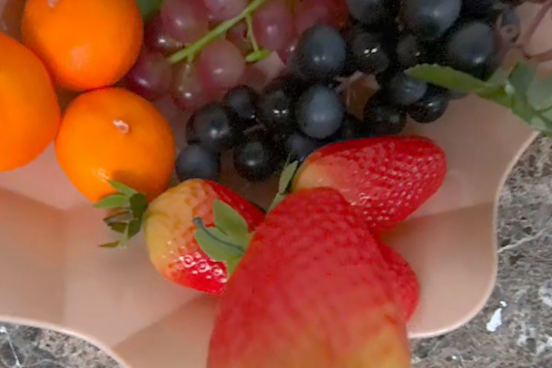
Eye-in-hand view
Knock the black grapes at [416, 22] into the kumquats: which way does the kumquats go on camera, left or right? Answer: left
If the black grapes at [416, 22] and the strawberry at [309, 328] were accidentally swapped, on which side of the black grapes at [416, 22] would the strawberry at [309, 328] then be, left or right? Answer: right
If a robot that mixes up left and right were told to grab the one on the right in this view, which of the kumquats or the strawberry at [309, 328] would it grab? Answer: the kumquats
If the items were numbered upward starting from the bottom of the picture, which of the kumquats or the strawberry at [309, 328] gets the smaller number? Answer: the strawberry
Would it be correct to say the black grapes at [416, 22] sits farther from the lens than the strawberry at [309, 328]? Answer: yes
